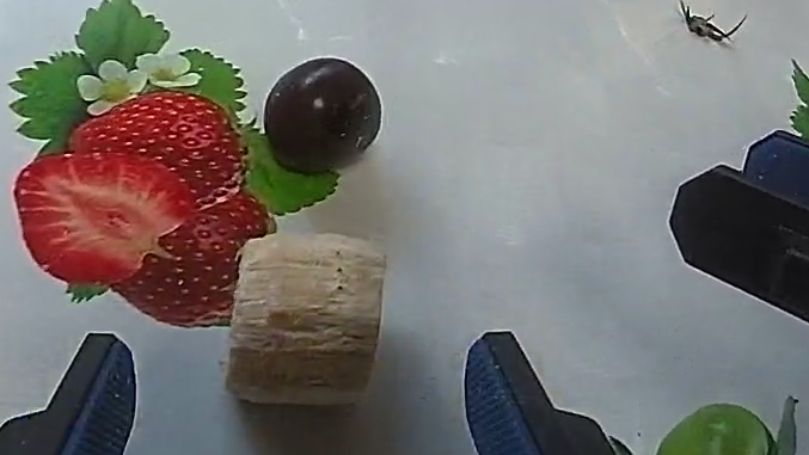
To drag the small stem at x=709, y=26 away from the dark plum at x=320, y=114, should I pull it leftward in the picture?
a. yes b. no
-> b. no
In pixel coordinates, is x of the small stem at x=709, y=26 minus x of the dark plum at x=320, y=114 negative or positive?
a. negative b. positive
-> b. positive
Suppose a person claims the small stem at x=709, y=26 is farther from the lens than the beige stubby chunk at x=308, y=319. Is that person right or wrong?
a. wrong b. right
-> b. right
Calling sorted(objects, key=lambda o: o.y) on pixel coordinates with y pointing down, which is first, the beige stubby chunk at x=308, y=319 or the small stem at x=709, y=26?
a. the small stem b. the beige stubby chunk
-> a. the small stem
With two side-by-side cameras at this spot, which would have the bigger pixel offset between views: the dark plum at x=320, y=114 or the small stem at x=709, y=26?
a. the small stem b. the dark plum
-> b. the dark plum
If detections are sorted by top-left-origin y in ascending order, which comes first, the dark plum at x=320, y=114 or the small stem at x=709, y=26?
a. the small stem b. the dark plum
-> a. the small stem
